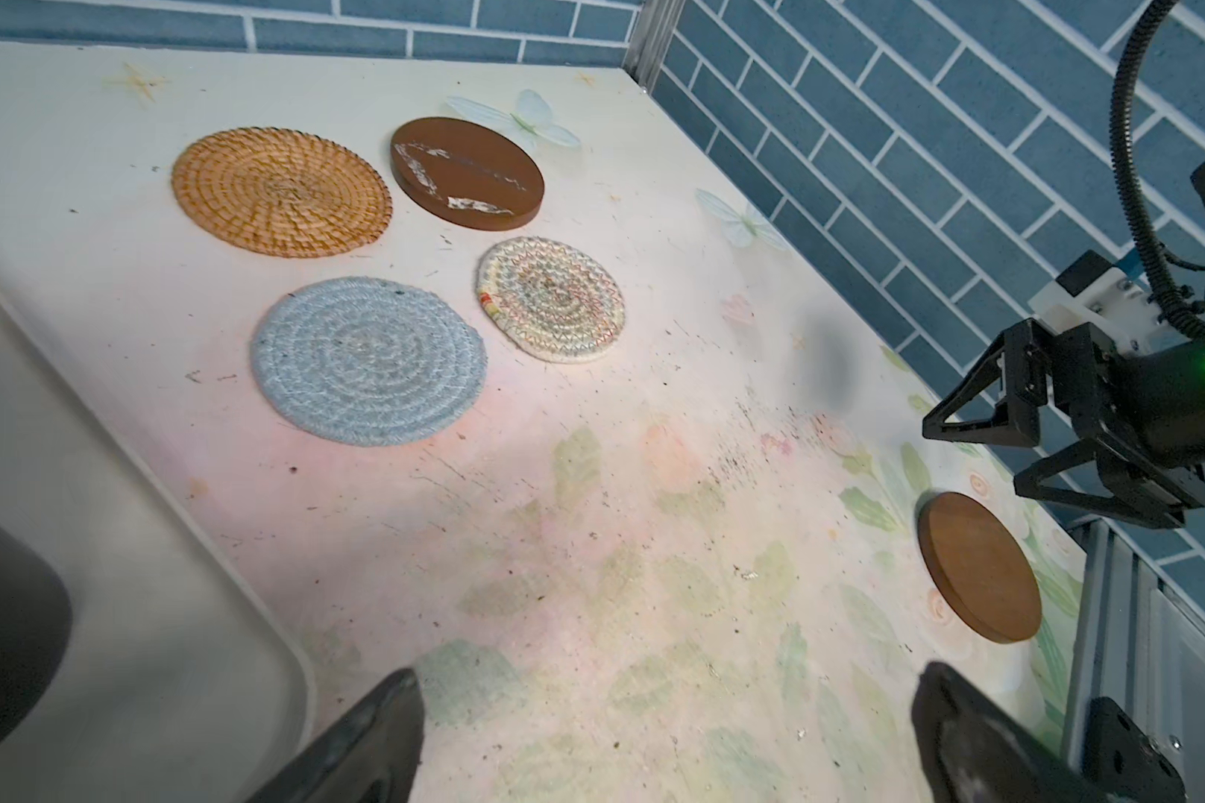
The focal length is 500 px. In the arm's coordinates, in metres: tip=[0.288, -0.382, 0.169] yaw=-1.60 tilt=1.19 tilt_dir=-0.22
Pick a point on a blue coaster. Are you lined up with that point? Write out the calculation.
Blue coaster: at (369, 363)
Spot straight below the gripper: (492, 771)
Offset right in the picture ≈ -0.101 m
Offset up in the picture ≈ 0.164 m
Picture right, in the arm's axes = (cos(yaw), sin(yaw)) = (cos(-1.60), sin(-1.60)) = (-0.029, -1.000)
Picture up, in the arm's axes = (-sin(yaw), cos(yaw)) = (1.000, -0.029)
Move = offset right × picture right + offset up × picture up = -0.101 × (-0.029, -1.000) + 0.164 × (1.000, -0.029) = (0.167, 0.096) m
Target = tip + move = (0.288, -0.382) + (0.167, 0.096) = (0.455, -0.286) m
Distance to move = √(0.167² + 0.096²) = 0.193 m
Lined up (within 0.02 m)? 0.193 ≥ 0.02, so no
